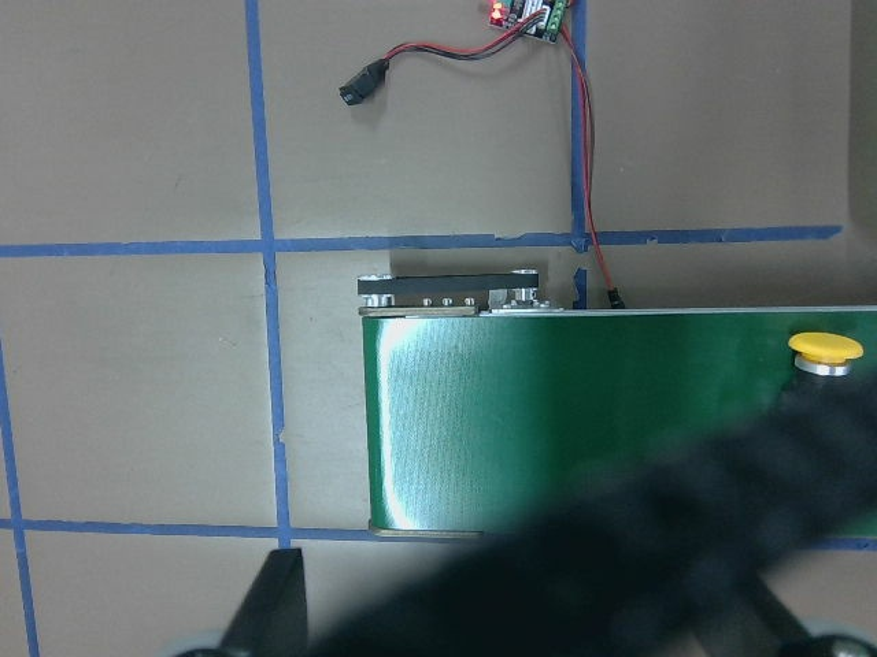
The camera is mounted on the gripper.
Question: how far is the yellow button off the gripper centerline, left or right (cm)?
Answer: 21.7 to the right

Question: If the hand keeps moving straight where it points, how far until the fingertips are level with the yellow button (cm)?
Answer: 23.5

Question: In the gripper's own coordinates, how far up or down is the yellow button from its approach axis (cm)?
Answer: 2.1 up

